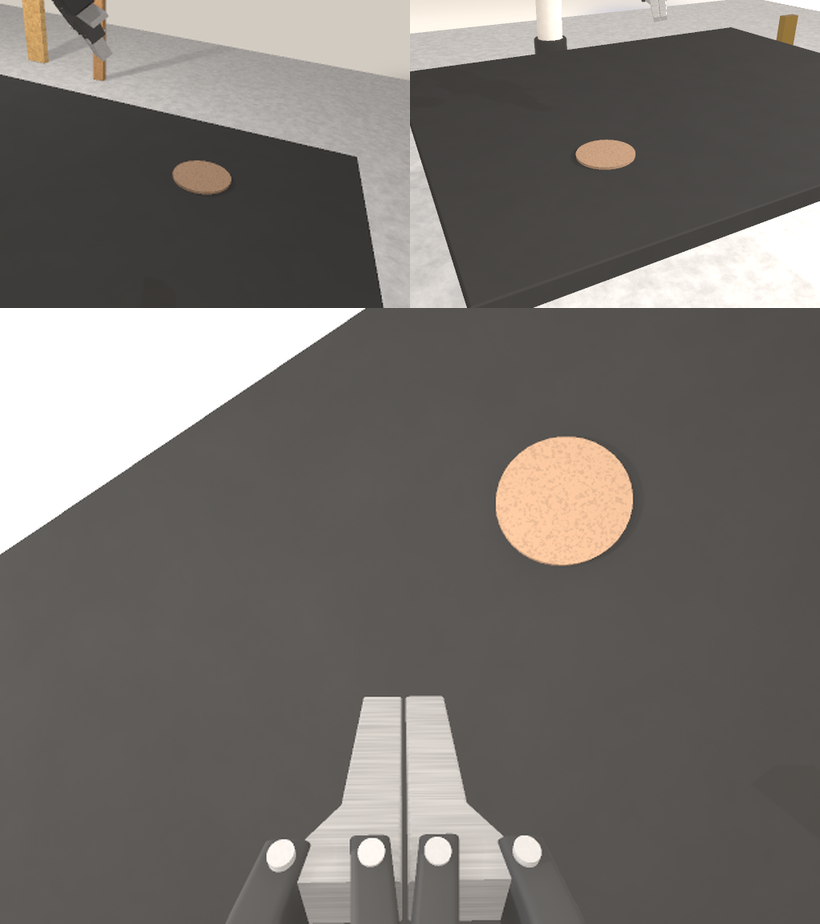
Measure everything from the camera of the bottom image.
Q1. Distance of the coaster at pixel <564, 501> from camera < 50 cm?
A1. yes

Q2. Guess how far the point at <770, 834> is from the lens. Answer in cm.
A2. 24

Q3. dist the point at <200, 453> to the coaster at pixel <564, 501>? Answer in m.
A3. 0.28

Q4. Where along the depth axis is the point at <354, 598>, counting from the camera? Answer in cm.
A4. 30

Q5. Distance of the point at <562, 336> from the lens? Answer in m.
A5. 0.29

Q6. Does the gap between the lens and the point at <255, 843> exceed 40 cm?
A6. no

